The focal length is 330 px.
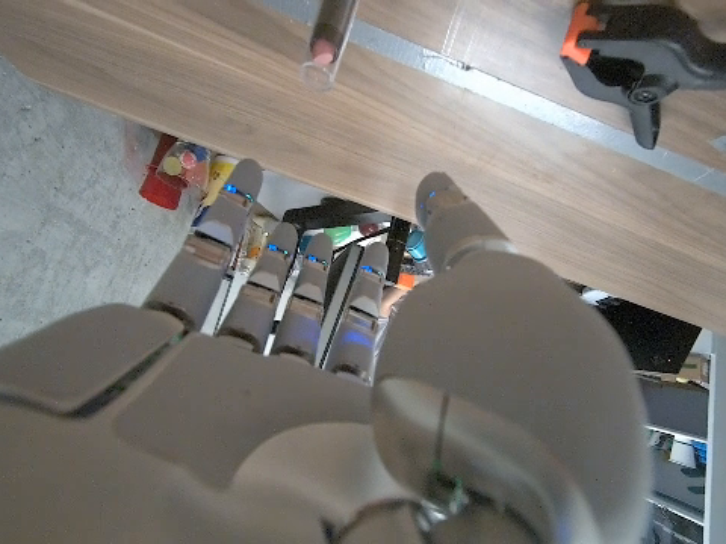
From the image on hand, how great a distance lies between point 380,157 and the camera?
36.5 centimetres

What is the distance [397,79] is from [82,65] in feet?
1.103

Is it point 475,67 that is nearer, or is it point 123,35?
point 475,67

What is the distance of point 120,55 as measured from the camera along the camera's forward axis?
319mm

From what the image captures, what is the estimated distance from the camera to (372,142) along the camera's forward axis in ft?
1.127

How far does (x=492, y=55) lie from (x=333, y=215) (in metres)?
0.441

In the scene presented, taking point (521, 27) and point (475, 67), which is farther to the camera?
point (475, 67)

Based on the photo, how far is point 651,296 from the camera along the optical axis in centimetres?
52.2

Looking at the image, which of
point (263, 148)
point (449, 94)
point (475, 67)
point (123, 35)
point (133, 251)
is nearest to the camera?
point (475, 67)

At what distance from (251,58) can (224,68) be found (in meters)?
0.036

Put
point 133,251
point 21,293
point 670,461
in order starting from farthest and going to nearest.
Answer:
point 670,461 → point 133,251 → point 21,293

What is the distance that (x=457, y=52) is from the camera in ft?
0.756

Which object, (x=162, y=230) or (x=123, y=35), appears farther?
(x=162, y=230)

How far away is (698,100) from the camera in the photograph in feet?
0.722

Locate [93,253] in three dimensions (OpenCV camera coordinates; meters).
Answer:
(-0.527, -0.034, 0.639)

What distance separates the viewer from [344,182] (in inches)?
17.20

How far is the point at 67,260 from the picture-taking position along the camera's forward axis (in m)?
0.574

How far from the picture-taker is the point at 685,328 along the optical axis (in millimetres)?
670

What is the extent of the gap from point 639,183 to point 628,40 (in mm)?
173

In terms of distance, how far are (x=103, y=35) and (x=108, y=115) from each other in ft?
1.151

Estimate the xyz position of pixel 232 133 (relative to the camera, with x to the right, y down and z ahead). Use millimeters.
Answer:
(-156, -151, 396)

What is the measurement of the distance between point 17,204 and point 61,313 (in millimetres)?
233

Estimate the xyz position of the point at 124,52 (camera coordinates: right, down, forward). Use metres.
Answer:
(-0.224, -0.191, 0.313)
